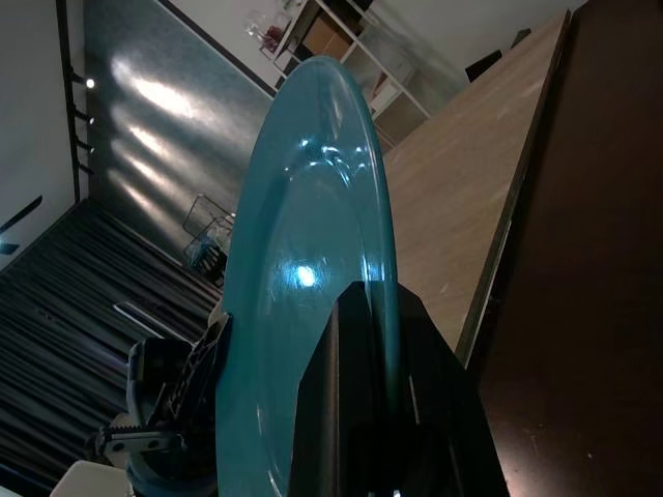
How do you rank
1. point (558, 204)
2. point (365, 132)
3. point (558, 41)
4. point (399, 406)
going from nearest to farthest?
point (399, 406) → point (365, 132) → point (558, 204) → point (558, 41)

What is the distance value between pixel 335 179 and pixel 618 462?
0.171 meters

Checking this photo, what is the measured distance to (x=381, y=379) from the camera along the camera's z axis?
0.074 m

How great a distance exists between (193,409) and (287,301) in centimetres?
11.0

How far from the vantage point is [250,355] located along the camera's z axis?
0.222 m

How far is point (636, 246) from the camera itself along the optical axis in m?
0.241

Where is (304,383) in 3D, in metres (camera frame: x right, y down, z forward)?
(-0.005, 0.025, 0.074)

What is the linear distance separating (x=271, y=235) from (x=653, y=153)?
0.262 meters

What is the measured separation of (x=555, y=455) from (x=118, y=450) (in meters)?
0.239

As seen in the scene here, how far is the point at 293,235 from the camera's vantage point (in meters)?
0.192

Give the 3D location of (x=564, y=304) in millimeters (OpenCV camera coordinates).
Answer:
(144, 40, 258)

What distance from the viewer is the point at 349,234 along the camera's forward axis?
142mm

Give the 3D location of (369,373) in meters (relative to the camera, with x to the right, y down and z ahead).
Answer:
(0.006, 0.022, 0.070)

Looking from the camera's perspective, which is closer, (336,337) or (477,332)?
(336,337)

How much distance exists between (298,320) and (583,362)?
159 mm

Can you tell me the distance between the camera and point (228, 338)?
243 millimetres

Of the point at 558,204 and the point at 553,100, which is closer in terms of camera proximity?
the point at 558,204

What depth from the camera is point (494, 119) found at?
20.73 inches

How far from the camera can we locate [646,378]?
0.622ft

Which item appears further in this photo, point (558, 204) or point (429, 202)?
point (429, 202)

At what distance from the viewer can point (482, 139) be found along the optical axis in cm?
51.6

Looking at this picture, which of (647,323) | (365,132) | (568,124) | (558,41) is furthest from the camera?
(558,41)

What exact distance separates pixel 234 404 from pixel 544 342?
0.186 metres
